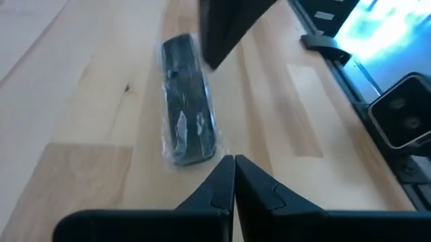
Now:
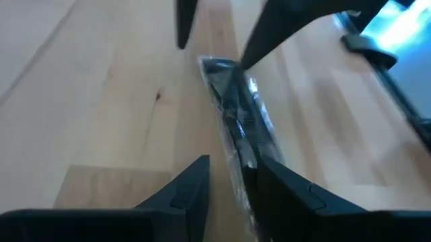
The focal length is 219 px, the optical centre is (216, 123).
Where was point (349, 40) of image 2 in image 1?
[307, 39]
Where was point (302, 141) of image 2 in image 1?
[251, 123]
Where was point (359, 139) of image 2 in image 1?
[304, 122]
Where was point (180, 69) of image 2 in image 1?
[148, 67]
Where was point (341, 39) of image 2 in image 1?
[300, 38]
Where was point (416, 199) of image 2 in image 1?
[348, 169]
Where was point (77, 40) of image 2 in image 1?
[58, 45]
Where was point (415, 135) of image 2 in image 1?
[357, 116]
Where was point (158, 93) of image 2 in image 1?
[127, 86]
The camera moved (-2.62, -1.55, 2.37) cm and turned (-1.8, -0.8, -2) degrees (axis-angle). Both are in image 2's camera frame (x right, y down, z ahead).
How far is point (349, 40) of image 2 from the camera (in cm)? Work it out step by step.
Match in image 1: (307, 39)
Lens distortion: small
Corrected for the turn = (307, 39) rotated by (1.8, 0.8, 2) degrees = (315, 34)
Shift in x = 315 - 349 = -34 px
Pixels from centre = 315 - 216 = 99 px
Depth = (focal length × move right - pixels from centre × move ahead) / shift = (219 × (-2.62) - 99 × 2.37) / (-34) = (-573.78 - 234.63) / (-34) = -808.41 / (-34) = 23.8 cm
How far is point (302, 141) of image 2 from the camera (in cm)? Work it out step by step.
Match in image 1: (251, 123)
Lens distortion: small
Corrected for the turn = (251, 123) rotated by (1.8, 0.8, 2) degrees = (254, 117)
Shift in x = 254 - 302 = -48 px
Pixels from centre = 254 - 216 = 38 px
Depth = (focal length × move right - pixels from centre × move ahead) / shift = (219 × (-2.62) - 38 × 2.37) / (-48) = (-573.78 - 90.06) / (-48) = -663.84 / (-48) = 13.8 cm
